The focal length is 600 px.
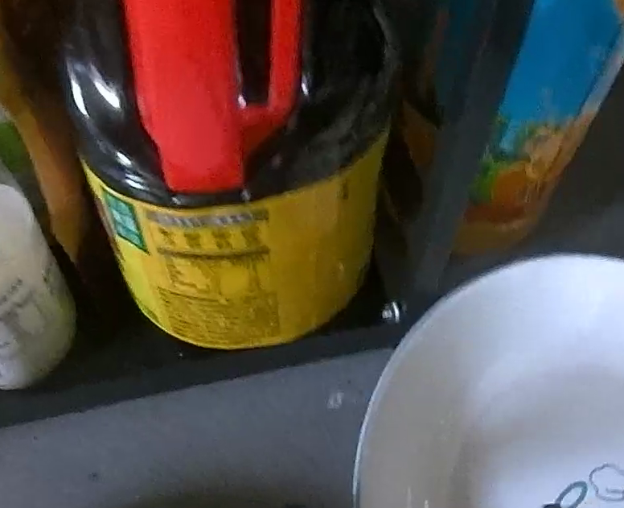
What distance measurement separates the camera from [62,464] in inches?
8.60

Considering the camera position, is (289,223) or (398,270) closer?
(289,223)

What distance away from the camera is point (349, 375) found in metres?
0.244

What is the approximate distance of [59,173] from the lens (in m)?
0.201

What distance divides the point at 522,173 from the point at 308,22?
11.8 centimetres

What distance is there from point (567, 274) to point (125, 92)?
181 mm

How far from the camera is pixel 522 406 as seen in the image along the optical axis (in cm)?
22.5

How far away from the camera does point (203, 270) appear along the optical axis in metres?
0.180

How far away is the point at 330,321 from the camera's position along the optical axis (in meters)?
0.229

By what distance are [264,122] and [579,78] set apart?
11.0 cm

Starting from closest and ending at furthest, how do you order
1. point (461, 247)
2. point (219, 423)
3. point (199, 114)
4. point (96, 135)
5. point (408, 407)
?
point (199, 114), point (96, 135), point (408, 407), point (219, 423), point (461, 247)

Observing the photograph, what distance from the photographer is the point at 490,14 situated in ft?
0.408

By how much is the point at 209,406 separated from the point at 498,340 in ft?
0.390

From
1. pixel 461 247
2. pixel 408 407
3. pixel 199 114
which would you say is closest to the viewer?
pixel 199 114

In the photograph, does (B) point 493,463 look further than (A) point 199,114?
Yes

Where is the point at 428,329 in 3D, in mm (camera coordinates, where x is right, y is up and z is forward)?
(41, -27, 210)

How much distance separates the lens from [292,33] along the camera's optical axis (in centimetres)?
14.7

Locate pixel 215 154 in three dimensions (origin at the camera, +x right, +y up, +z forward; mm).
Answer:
(-24, 25, 146)

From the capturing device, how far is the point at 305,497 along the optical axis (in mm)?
214

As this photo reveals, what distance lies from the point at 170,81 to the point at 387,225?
145 mm

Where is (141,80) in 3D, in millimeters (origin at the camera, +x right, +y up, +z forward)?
(-39, 40, 130)

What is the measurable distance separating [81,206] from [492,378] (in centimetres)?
17.3

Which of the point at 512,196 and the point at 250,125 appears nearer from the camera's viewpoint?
the point at 250,125
